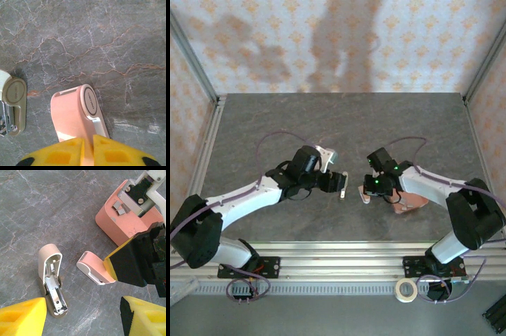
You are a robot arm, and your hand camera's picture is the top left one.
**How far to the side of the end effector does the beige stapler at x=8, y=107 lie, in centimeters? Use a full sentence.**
Relative to the jaws, the side-to-side position of the beige stapler at x=8, y=107 is 7.1 cm left.

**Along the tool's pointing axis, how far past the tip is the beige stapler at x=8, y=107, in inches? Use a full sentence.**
Looking down the gripper's axis, the fingertips are behind the beige stapler at x=8, y=107 by 1.5 in.

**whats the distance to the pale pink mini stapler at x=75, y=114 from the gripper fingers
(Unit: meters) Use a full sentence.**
The gap between the jaw tips and the pale pink mini stapler at x=75, y=114 is about 0.021 m.

